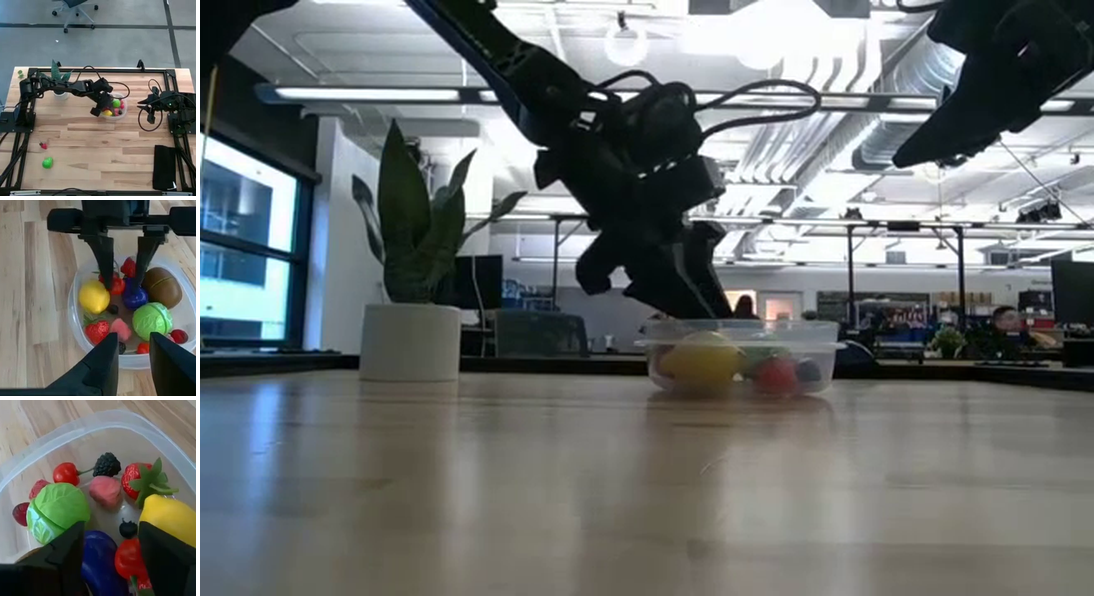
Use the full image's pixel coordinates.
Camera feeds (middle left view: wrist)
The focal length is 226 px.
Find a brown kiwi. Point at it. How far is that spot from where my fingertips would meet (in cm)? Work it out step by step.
Where the fingertips would meet: at (136, 342), depth: about 10.9 cm
Brown kiwi: at (163, 284), depth: about 31.2 cm
Ahead = object depth - fingertip depth = 31.2 - 10.9 = 20.3 cm
Right of the fingertips: about 5.6 cm
Down from the fingertips: about -4.6 cm
Total distance = sqrt(ahead^2 + right^2 + down^2) = sqrt(20.3^2 + 5.6^2 + (-4.6)^2) = 21.6 cm
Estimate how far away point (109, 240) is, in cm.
27.8
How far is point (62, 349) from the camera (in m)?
0.30
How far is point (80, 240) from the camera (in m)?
0.43
